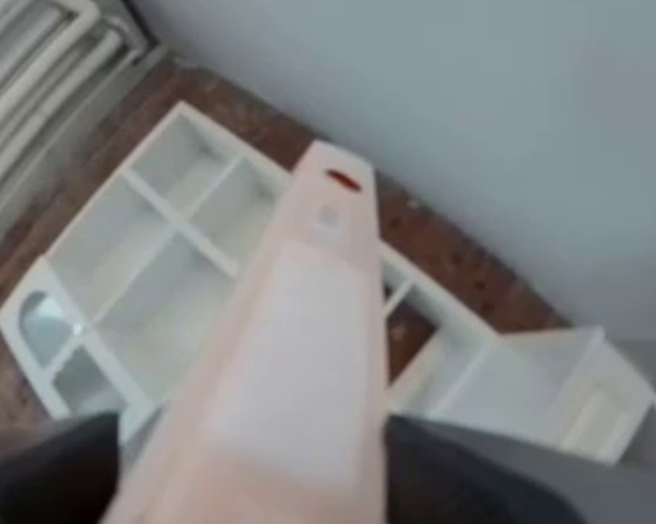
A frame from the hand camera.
Is it more than 60 millimeters from the camera to the board located at <271, 412>?
Answer:
Yes.
What is the distance between the camera and the point at <541, 409>?
Answer:
Approx. 502 millimeters.
Say the depth of the point at <181, 141>.
Answer:
Approx. 1070 millimeters.
Does the point at <354, 444> appear closer to the camera than the point at <38, 178> in this picture?
Answer:
Yes.
